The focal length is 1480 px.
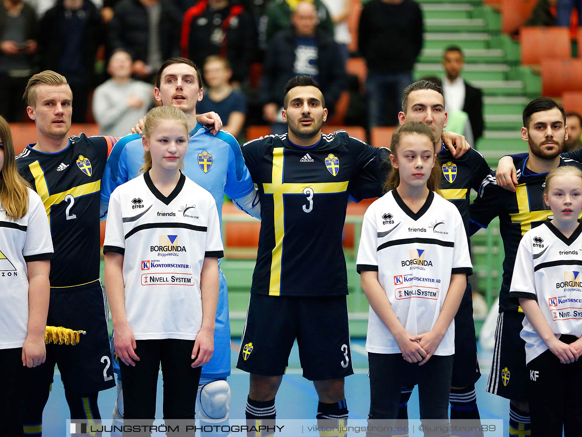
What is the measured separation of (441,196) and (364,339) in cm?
866

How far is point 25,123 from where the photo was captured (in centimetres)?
1906

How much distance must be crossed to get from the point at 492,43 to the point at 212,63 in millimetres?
9034

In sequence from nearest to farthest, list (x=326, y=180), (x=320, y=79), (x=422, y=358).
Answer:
(x=422, y=358)
(x=326, y=180)
(x=320, y=79)

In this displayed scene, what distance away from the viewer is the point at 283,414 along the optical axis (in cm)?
1089

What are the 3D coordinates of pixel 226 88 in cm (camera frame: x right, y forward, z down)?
(-76, 1740, -153)

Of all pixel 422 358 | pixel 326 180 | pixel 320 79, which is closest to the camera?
pixel 422 358

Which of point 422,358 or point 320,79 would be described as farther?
point 320,79

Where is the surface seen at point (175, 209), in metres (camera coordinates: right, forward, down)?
(-0.55, 7.00, -0.04)

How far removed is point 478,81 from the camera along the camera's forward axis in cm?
2383

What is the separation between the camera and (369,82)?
18551 mm

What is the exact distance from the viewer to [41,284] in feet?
23.1

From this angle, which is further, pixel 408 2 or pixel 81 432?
pixel 408 2

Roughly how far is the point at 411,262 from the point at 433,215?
30 cm

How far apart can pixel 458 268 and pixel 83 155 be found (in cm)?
228

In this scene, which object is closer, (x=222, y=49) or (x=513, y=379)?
(x=513, y=379)

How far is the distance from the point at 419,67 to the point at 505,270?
15.8 meters

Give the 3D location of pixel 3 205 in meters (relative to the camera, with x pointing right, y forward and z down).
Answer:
(-1.35, 6.96, -0.06)

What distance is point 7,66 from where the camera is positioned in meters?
18.4

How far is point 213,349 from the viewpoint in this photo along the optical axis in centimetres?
729

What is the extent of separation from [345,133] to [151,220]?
2213 millimetres

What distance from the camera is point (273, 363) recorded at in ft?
26.8

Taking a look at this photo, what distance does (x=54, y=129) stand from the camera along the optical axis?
7.94 m
